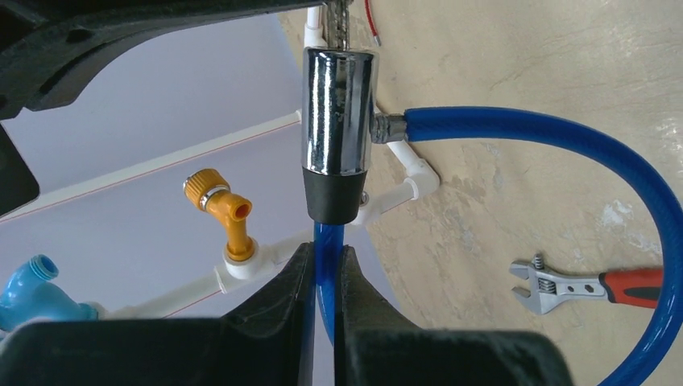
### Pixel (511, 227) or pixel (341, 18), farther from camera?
Pixel (511, 227), I'd say.

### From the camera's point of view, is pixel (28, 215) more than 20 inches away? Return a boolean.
True

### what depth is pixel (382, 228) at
Its depth is about 29.0 inches.

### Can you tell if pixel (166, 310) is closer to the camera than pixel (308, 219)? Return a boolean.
True

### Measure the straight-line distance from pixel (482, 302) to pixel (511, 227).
My estimate is 6.4 inches.

